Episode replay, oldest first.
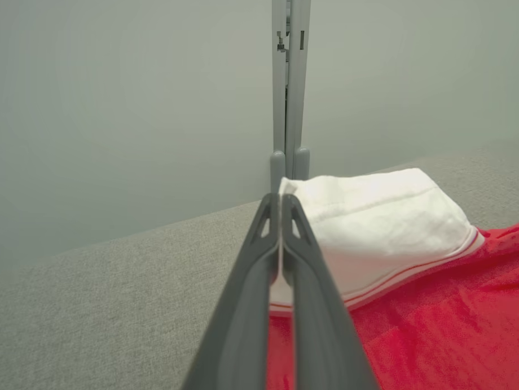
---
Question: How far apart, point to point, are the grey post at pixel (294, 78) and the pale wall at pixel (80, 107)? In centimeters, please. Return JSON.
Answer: {"answer_cm": 41}

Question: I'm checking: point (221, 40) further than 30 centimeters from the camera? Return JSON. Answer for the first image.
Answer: {"answer": true}

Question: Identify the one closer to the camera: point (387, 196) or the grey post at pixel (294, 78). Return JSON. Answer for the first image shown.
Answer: {"answer": "point (387, 196)"}

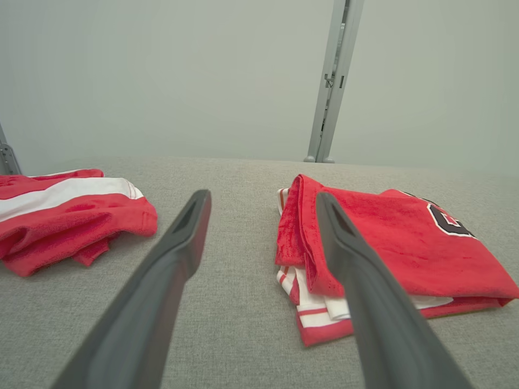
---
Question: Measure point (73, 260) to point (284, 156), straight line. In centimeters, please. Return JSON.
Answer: {"answer_cm": 72}

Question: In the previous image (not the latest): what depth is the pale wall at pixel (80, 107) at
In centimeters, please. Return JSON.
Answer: {"answer_cm": 49}

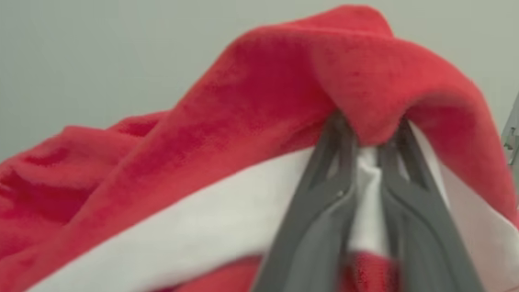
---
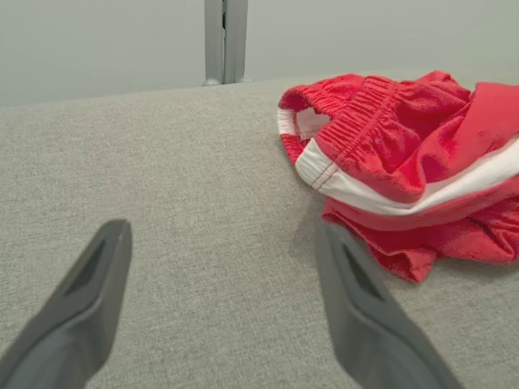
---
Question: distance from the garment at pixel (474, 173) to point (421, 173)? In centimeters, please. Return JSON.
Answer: {"answer_cm": 3}

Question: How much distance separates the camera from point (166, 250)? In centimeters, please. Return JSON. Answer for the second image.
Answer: {"answer_cm": 8}

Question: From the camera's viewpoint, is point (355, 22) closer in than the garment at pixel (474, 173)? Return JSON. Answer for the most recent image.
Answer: {"answer": false}

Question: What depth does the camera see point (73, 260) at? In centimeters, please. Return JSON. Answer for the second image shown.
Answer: {"answer_cm": 26}

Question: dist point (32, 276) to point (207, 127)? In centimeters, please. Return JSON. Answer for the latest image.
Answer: {"answer_cm": 20}

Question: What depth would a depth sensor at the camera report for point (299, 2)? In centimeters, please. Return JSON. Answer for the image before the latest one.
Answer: {"answer_cm": 64}

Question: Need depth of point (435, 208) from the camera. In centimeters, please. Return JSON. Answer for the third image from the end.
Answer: {"answer_cm": 29}

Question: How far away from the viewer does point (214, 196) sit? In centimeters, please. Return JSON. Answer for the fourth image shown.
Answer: {"answer_cm": 30}

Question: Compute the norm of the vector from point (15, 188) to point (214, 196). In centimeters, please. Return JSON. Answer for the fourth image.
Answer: {"answer_cm": 13}

